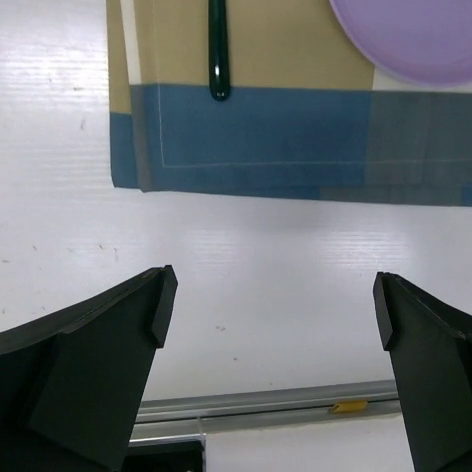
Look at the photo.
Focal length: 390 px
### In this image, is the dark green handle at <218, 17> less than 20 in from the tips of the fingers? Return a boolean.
true

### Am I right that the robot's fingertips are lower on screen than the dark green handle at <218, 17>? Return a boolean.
true

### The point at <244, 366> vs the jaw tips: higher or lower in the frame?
lower

